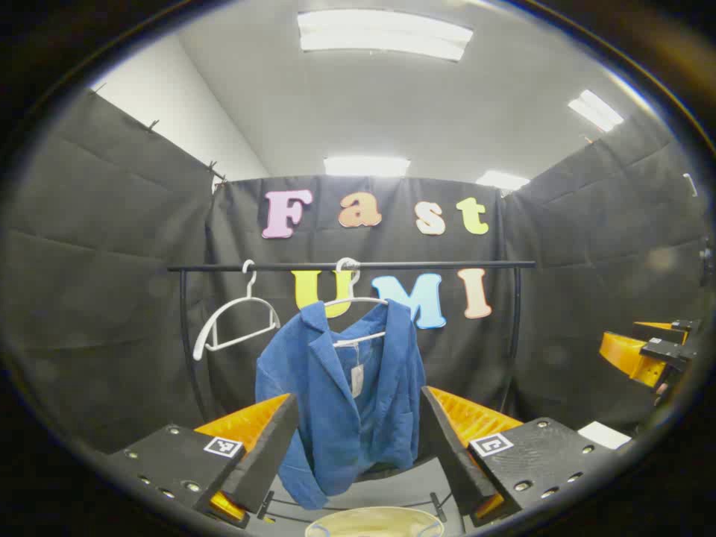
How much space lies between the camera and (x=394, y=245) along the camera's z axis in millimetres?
1386

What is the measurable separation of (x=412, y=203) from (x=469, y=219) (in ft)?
1.225

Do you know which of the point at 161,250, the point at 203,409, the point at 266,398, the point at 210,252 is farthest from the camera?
the point at 210,252

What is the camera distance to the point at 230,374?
1.069 metres

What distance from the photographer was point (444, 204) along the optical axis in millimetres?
1325

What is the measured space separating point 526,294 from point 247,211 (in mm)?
1686

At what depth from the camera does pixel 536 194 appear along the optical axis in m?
1.062

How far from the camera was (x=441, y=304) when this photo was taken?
4.121ft

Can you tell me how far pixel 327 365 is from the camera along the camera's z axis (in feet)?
1.370

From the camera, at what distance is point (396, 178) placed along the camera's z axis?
1464 mm

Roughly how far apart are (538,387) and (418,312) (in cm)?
82.3

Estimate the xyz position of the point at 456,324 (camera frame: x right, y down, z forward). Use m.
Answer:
(0.553, 0.358, 1.226)

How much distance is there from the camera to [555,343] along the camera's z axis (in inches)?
31.15

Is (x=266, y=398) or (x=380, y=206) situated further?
(x=380, y=206)

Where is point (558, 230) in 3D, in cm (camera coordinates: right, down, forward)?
(112.0, -24.6, 96.5)

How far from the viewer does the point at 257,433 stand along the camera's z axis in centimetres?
8.5

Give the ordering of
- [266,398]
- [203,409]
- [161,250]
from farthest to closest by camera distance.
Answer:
[161,250]
[203,409]
[266,398]

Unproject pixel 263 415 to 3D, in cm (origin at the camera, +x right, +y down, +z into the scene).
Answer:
(-5.6, 9.9, 10.8)

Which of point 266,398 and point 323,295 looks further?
point 323,295

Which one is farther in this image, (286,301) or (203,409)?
(286,301)

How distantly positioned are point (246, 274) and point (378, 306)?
933 mm

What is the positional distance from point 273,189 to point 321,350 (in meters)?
1.393

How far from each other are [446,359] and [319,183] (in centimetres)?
148.6
